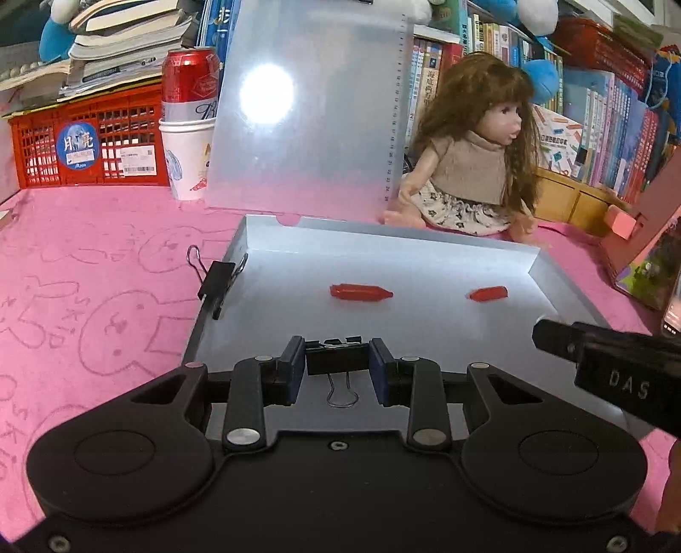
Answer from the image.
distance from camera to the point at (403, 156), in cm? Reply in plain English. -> In camera coordinates, the point at (403, 156) has a depth of 35.8 centimetres.
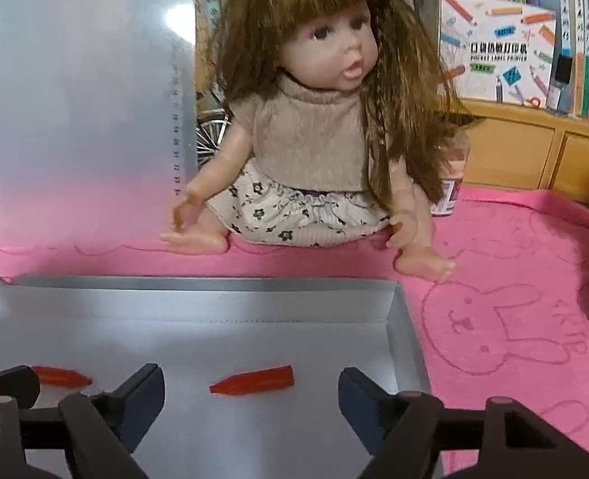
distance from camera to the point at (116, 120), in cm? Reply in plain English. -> In camera coordinates, the point at (116, 120) has a depth of 31.4 centimetres.
